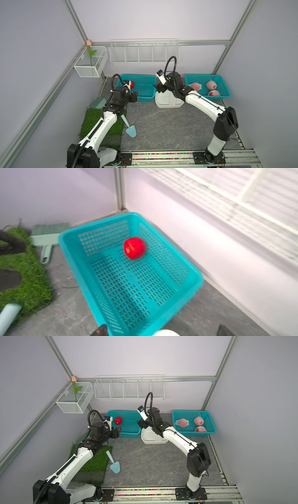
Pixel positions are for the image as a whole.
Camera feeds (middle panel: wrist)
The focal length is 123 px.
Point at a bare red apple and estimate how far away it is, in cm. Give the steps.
Pixel: (134, 248)
Edge pixels: (124, 251), (145, 244)
Size in the image = sqrt((145 - 124)^2 + (251 - 244)^2) = 22 px
Real size ≈ 7.7 cm
Distance from the camera = focal length * real size / size in the image = 123 * 7.7 / 22 = 43.1 cm
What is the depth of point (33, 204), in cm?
42.5
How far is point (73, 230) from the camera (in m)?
0.355
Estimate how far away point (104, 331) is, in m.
0.091
